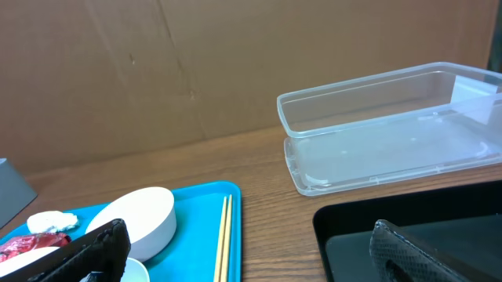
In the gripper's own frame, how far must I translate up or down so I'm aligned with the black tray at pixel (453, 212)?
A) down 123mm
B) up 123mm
A
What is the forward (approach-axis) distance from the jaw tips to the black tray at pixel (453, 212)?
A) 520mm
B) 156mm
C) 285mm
B
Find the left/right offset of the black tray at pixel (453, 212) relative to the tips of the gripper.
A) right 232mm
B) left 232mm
A
